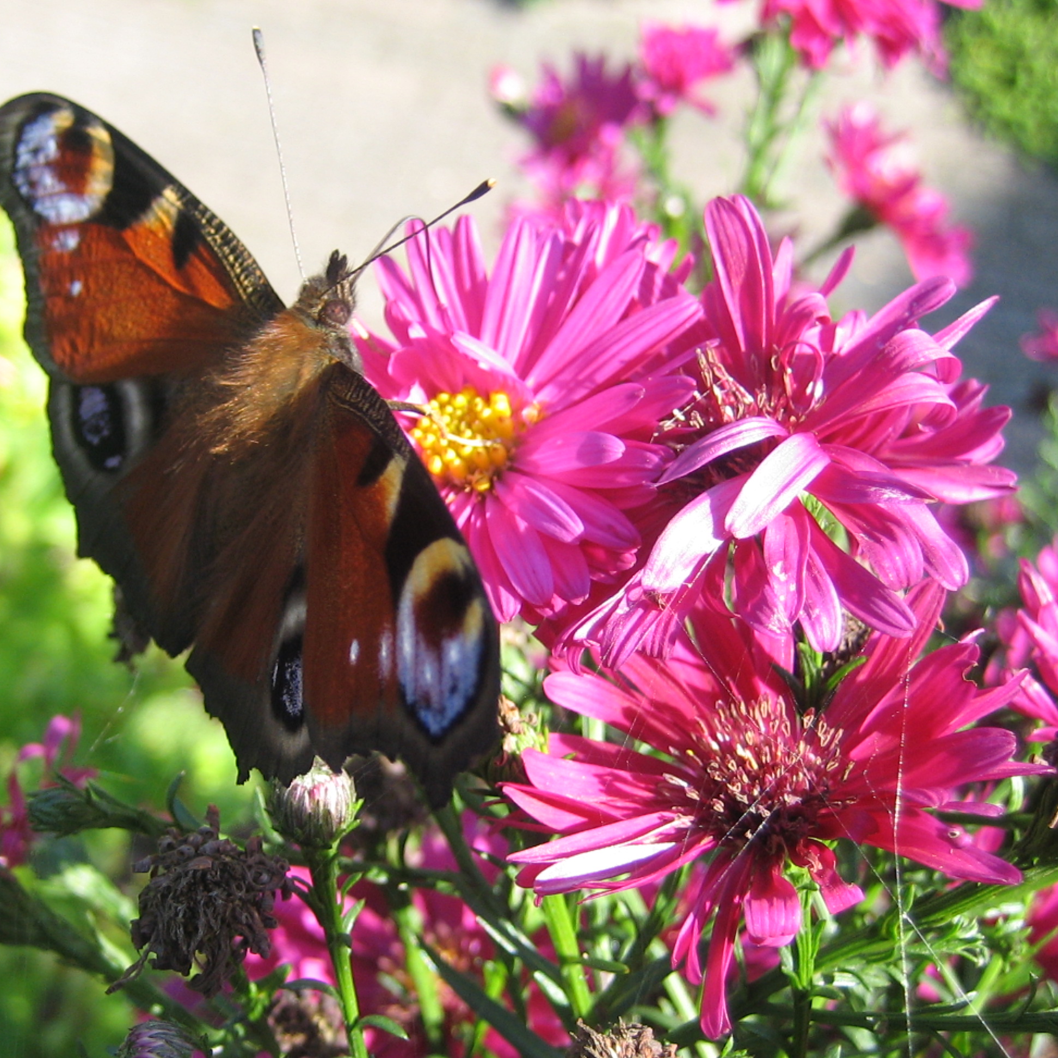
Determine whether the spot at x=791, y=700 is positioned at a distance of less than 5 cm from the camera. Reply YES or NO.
NO
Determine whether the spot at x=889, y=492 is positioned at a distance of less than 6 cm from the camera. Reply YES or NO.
NO
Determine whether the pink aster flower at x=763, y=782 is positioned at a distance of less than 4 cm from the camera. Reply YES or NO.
NO
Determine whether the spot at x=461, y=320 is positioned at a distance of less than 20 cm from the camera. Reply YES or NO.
YES
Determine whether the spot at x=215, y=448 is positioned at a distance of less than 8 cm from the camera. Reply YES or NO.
NO
